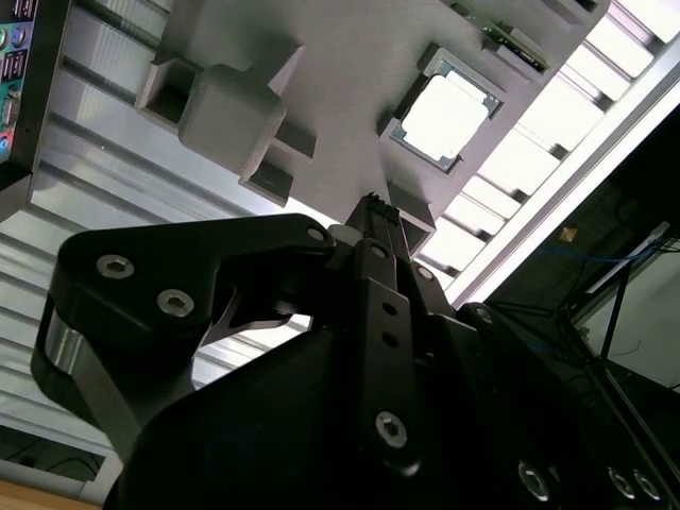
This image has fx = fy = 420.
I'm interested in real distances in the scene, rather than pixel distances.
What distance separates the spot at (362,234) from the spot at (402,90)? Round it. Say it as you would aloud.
Six inches
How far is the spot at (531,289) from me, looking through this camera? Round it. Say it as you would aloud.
Fifty-three inches
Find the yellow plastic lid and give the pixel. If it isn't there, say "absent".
absent
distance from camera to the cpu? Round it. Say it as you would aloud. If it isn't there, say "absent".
Ten inches
